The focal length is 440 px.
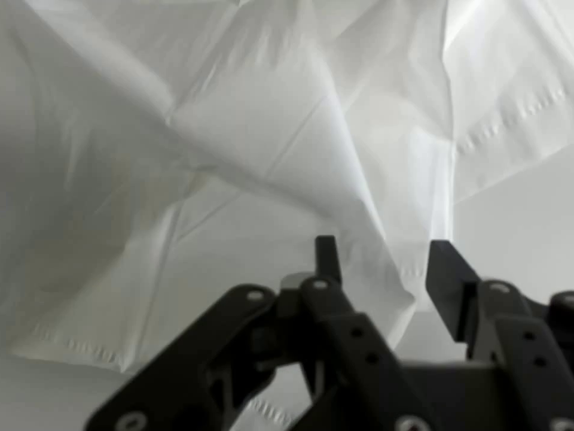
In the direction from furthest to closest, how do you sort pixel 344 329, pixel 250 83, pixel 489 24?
pixel 250 83 > pixel 489 24 > pixel 344 329

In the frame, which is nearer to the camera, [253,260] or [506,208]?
[506,208]

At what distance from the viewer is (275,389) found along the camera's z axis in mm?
208

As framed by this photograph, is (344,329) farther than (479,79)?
No

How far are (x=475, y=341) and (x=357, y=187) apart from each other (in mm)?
80

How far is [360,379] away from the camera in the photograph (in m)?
0.08

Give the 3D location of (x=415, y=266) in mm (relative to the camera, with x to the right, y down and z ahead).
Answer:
(55, 22, 184)

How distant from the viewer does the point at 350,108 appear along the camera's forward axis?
0.598ft

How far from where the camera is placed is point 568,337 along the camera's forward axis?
11.2 centimetres

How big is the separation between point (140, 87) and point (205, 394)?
0.519 ft

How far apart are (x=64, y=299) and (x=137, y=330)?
1.79 inches

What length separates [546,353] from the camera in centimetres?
8.9

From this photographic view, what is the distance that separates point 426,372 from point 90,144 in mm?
195

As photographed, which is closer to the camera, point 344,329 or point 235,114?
point 344,329

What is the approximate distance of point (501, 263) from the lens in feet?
0.59

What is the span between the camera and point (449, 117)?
0.17 metres

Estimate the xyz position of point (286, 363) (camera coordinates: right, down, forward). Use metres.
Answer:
(0.000, 0.041, 0.122)

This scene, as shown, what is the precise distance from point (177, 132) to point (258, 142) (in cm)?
4.0

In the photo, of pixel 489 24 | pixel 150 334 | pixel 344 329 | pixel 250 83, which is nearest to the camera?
pixel 344 329

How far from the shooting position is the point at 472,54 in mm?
169

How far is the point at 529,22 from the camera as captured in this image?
163mm

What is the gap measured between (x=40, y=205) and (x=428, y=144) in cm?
19.9

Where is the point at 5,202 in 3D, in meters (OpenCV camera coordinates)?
(-0.153, -0.007, 0.246)
